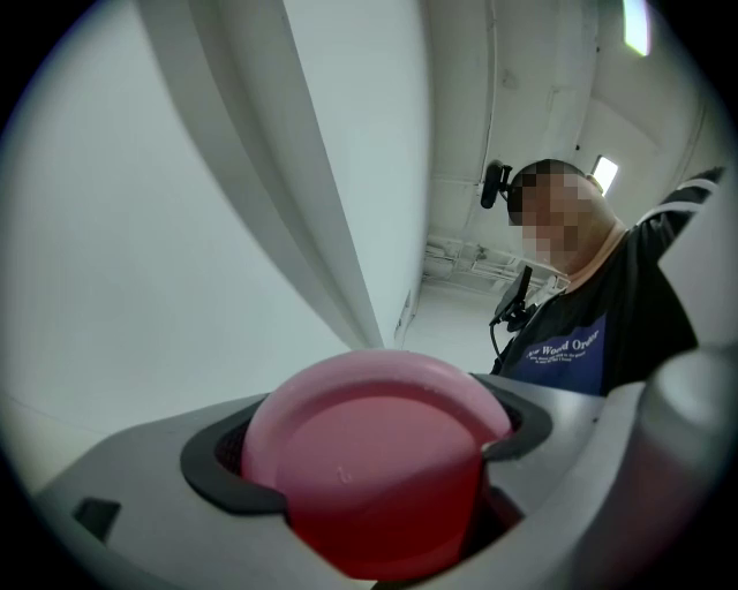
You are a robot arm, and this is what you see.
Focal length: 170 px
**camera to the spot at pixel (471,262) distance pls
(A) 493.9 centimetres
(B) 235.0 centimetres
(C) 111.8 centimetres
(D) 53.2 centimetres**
B

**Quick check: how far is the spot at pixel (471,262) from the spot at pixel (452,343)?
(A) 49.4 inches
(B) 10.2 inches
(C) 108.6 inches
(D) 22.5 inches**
A

